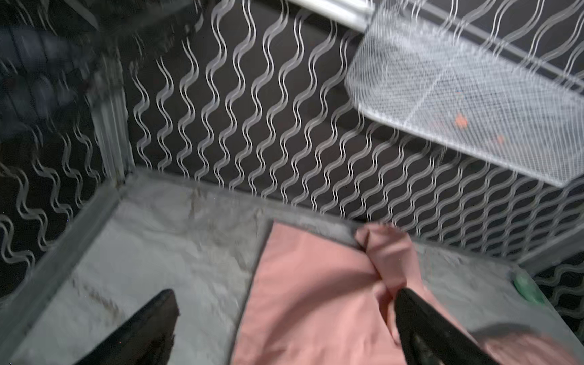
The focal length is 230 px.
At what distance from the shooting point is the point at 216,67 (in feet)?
1.281

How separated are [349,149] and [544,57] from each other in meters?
0.349

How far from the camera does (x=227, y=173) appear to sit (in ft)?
1.763

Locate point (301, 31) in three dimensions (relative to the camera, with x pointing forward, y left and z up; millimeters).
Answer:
(362, -15, 232)

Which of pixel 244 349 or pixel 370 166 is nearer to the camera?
pixel 244 349

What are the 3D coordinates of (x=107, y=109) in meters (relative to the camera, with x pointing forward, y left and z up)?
(0.403, 0.341, 0.125)

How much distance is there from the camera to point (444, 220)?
663 millimetres

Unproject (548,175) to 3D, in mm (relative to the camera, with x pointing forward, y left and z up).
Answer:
(372, -418, 10)

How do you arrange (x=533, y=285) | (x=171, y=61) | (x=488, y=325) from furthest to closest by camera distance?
(x=533, y=285)
(x=488, y=325)
(x=171, y=61)

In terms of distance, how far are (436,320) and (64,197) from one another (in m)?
0.515

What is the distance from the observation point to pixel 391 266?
1.448 feet

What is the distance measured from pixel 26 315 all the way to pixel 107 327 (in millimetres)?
100

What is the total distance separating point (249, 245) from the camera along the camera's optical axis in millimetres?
447

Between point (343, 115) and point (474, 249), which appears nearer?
point (343, 115)

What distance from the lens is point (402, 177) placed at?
56.4cm

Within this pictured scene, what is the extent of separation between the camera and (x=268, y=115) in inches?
17.85

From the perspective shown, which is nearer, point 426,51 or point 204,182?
point 426,51

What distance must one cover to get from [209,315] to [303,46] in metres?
0.432

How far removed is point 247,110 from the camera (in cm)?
44.5

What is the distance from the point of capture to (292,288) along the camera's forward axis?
0.419 meters

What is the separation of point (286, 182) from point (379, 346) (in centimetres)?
34.8

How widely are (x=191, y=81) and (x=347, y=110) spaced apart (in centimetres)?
30.1

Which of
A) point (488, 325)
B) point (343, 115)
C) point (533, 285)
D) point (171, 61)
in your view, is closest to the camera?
point (171, 61)
